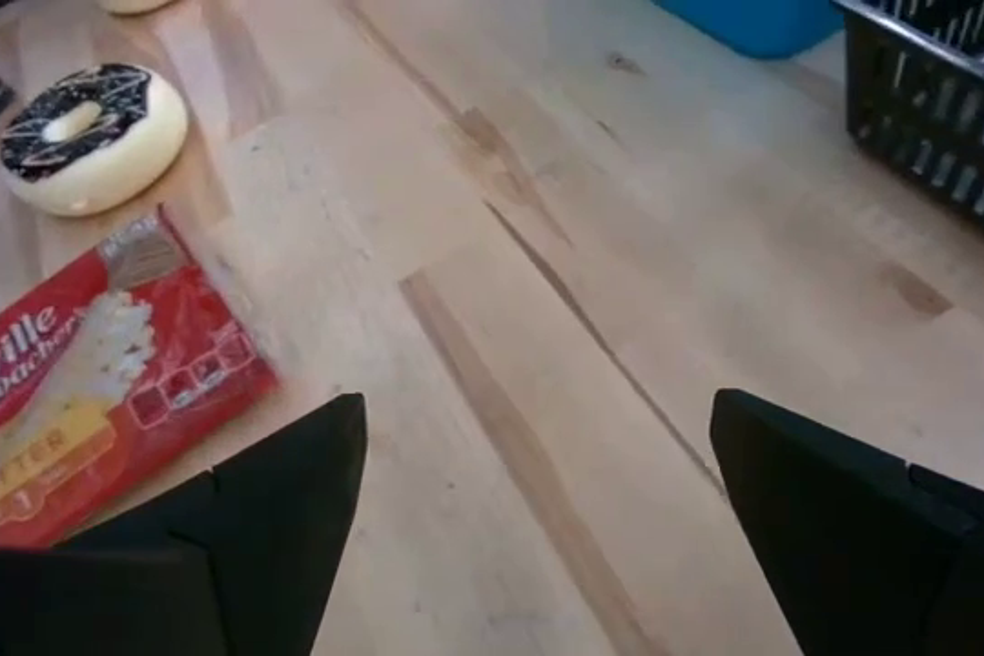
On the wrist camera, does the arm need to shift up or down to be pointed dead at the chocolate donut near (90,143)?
Up.
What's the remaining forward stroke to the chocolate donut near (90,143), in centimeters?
~16.3 cm.
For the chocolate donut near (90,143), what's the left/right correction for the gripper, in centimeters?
Left 18.4 cm.
